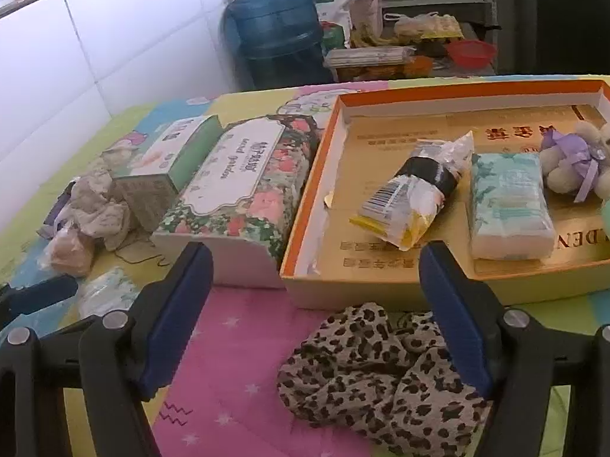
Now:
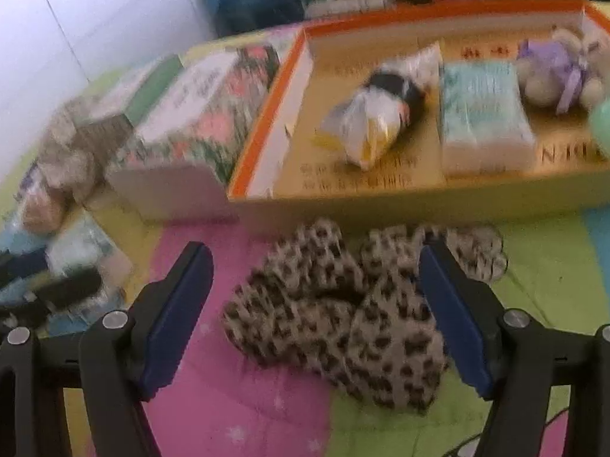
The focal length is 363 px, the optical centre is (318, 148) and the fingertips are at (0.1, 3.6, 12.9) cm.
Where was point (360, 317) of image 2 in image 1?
[402, 387]
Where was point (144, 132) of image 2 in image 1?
[193, 200]
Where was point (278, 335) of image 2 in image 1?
[330, 403]
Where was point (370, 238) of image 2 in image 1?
[413, 322]
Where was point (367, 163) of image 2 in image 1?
[406, 247]
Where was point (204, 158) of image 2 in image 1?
[259, 238]
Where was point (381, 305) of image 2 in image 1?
[420, 377]
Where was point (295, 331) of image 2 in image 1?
[346, 399]
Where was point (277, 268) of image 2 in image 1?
[328, 343]
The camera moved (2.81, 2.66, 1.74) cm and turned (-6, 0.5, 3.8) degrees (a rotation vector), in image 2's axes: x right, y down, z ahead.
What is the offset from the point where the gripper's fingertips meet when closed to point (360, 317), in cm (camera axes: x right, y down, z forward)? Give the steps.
In image 1: (402, 387)
Lens distortion: too large to triangulate
Estimated depth ≈ 12.9 cm
Right of the camera ≈ 1.7 cm
Down from the camera ≈ 6.5 cm
Offset = (right, down, depth) - fingertips = (1.7, 6.5, 12.9) - (0.1, 3.6, 12.9) = (1.6, 2.9, 0.0) cm
If I closed now, would that point be between the fingertips? no
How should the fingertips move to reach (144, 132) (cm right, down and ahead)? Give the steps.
In image 1: (193, 200)
Lens distortion: too large to triangulate
Estimated depth ≈ 21.4 cm
Right of the camera ≈ -11.2 cm
Down from the camera ≈ -1.0 cm
Offset = (right, down, depth) - fingertips = (-11.2, -1.0, 21.4) - (0.1, 3.6, 12.9) = (-11.3, -4.6, 8.5) cm
If I closed now, would that point be between the fingertips? no
